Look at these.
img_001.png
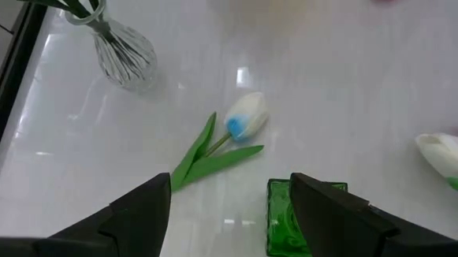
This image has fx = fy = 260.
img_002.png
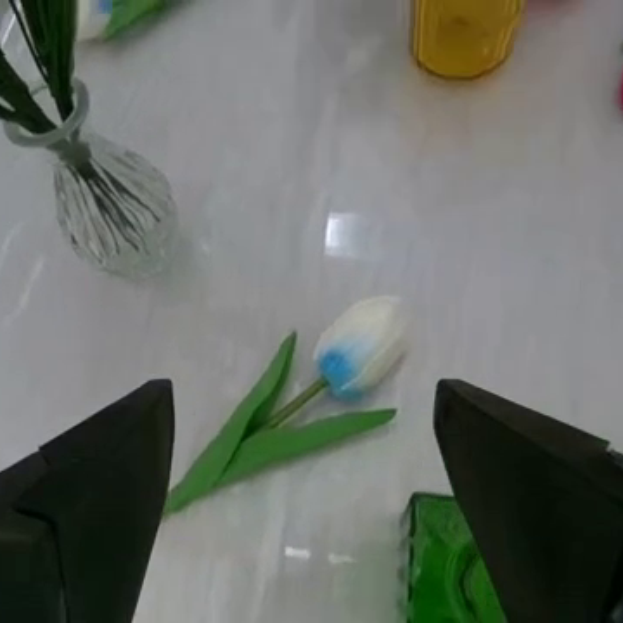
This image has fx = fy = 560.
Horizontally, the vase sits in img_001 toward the left.
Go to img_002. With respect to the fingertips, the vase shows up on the left side of the frame.
